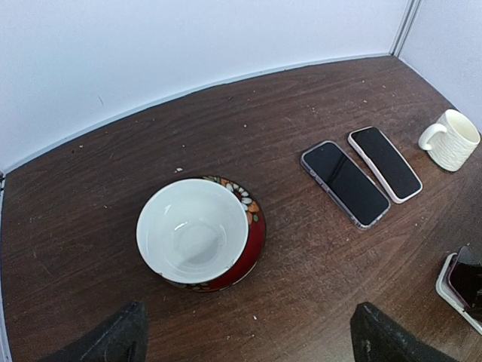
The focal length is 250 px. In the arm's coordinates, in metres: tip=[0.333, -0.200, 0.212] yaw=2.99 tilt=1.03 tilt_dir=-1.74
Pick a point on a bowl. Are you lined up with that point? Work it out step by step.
Bowl: at (191, 234)
Where the gripper would land if lowered vertically: (243, 334)
Gap right in the image: about -0.065 m
Gap up in the image: about 0.113 m
Image right, in the arm's axes = (cos(yaw), sin(yaw)) = (cos(2.99), sin(2.99)) = (-0.989, 0.151)
Image up, in the arm's axes = (-sin(yaw), cos(yaw)) = (-0.151, -0.989)
Move = gap right * image right + gap up * image up = -0.065 * (-0.989, 0.151) + 0.113 * (-0.151, -0.989) = (0.047, -0.122) m
Target = tip + move = (0.333, -0.200) + (0.047, -0.122) = (0.380, -0.322) m
Distance to move = sqrt(0.047^2 + (-0.122)^2) = 0.131 m
Lined up (within 0.02 m)? 0.131 >= 0.02, so no
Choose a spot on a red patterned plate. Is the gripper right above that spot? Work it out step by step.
Red patterned plate: at (258, 229)
Where the gripper would land if lowered vertically: (243, 334)
Gap right in the image: about 0.015 m
Gap up in the image: about 0.126 m
Image right, in the arm's axes = (cos(yaw), sin(yaw)) = (cos(2.99), sin(2.99)) = (-0.989, 0.151)
Image up, in the arm's axes = (-sin(yaw), cos(yaw)) = (-0.151, -0.989)
Move = gap right * image right + gap up * image up = 0.015 * (-0.989, 0.151) + 0.126 * (-0.151, -0.989) = (-0.034, -0.122) m
Target = tip + move = (0.333, -0.200) + (-0.034, -0.122) = (0.299, -0.322) m
Distance to move = sqrt((-0.034)^2 + (-0.122)^2) = 0.127 m
Lined up (within 0.02 m)? 0.127 >= 0.02, so no
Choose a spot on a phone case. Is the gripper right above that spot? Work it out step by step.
Phone case: at (397, 200)
Where the gripper would land if lowered vertically: (243, 334)
Gap right in the image: about 0.237 m
Gap up in the image: about 0.179 m
Image right, in the arm's axes = (cos(yaw), sin(yaw)) = (cos(2.99), sin(2.99)) = (-0.989, 0.151)
Image up, in the arm's axes = (-sin(yaw), cos(yaw)) = (-0.151, -0.989)
Move = gap right * image right + gap up * image up = 0.237 * (-0.989, 0.151) + 0.179 * (-0.151, -0.989) = (-0.261, -0.141) m
Target = tip + move = (0.333, -0.200) + (-0.261, -0.141) = (0.072, -0.341) m
Distance to move = sqrt((-0.261)^2 + (-0.141)^2) = 0.297 m
Lined up (within 0.02 m)? 0.297 >= 0.02, so no
